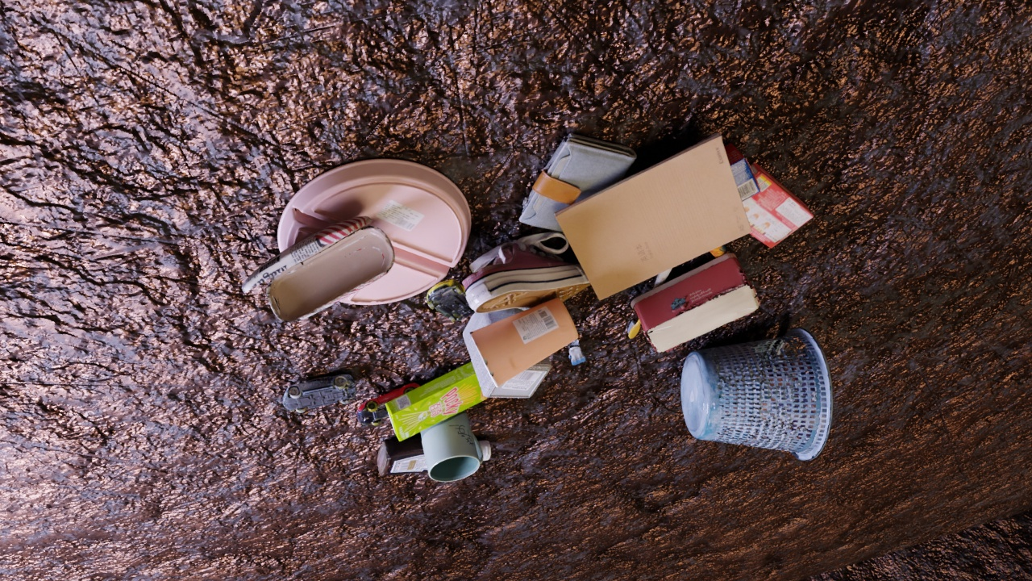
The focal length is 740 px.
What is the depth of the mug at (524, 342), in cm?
93.8
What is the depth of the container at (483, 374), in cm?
104.3
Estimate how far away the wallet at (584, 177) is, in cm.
89.1
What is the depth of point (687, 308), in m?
1.046
